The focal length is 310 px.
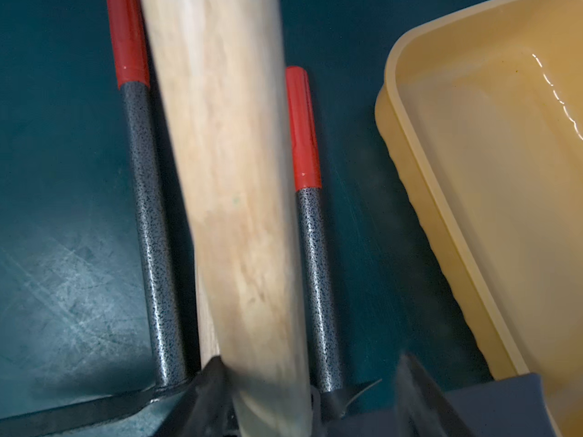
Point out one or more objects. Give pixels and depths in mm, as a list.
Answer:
- storage box (555, 229): 306 mm
- handle (228, 159): 62 mm

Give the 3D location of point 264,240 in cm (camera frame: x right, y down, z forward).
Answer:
(-0.6, 0.4, 7.0)

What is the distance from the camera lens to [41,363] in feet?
0.792

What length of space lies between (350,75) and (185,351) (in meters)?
0.285

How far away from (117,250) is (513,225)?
1.211 feet

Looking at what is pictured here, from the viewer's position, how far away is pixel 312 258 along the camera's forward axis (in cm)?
25.7

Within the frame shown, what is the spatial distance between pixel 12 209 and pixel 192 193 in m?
0.279

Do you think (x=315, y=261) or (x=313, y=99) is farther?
(x=313, y=99)

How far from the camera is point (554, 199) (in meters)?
0.310

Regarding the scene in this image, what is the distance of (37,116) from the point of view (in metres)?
0.272

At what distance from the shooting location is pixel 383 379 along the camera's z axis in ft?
0.876

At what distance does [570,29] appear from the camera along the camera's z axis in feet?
0.942

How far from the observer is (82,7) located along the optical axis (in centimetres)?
29.4

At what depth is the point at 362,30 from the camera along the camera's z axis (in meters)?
0.328

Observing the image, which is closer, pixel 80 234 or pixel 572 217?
pixel 80 234

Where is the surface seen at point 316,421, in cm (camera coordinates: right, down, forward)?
(0.8, 5.7, 9.4)

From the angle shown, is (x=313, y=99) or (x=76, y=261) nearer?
(x=76, y=261)

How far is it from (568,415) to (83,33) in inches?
21.60
